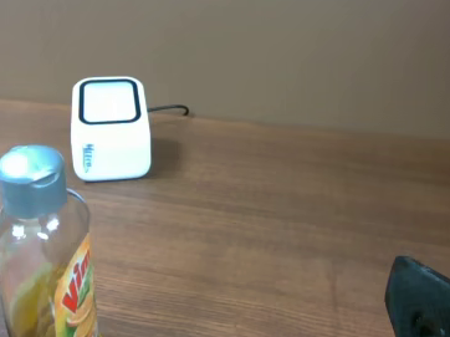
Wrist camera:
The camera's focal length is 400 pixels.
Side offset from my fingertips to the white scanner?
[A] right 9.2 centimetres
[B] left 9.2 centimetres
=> B
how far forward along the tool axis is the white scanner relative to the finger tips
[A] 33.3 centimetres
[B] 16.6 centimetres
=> A
